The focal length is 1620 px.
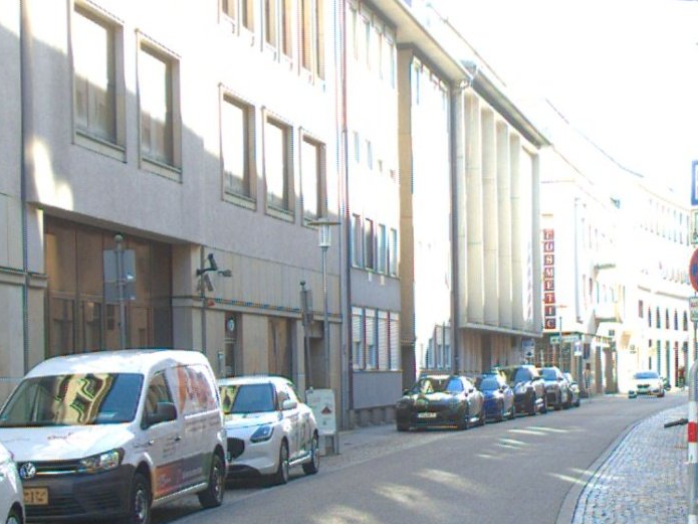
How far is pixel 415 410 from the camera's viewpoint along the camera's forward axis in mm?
42574

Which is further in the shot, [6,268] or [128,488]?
[6,268]

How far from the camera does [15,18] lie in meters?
23.5

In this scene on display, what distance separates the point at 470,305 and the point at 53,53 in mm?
39640

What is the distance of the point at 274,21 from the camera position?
3765cm

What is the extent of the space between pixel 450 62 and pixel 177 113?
27.0 m

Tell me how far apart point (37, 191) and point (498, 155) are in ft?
157

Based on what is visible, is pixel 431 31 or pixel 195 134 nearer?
pixel 195 134

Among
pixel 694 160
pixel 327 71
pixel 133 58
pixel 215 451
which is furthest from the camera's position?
pixel 327 71

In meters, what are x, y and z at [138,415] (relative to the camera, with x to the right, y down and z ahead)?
(-2.14, 1.49, 16.60)

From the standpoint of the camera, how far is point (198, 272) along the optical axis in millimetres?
31647

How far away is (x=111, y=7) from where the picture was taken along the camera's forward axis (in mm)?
27196

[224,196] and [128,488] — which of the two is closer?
[128,488]

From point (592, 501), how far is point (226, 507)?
4287 mm

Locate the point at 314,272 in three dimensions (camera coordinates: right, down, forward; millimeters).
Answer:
(-835, 253, 40240)

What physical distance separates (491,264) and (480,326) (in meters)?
4.96

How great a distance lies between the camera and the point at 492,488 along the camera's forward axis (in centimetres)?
2042

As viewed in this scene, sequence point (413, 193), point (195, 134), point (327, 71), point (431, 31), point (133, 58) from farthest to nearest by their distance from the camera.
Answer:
point (431, 31), point (413, 193), point (327, 71), point (195, 134), point (133, 58)

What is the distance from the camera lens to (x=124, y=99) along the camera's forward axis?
1090 inches

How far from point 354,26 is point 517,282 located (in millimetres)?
29879

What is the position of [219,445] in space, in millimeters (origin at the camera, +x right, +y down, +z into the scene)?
(-1523, 2058, 19146)

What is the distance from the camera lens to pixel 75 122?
25418mm

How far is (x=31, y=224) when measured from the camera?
23.8 metres
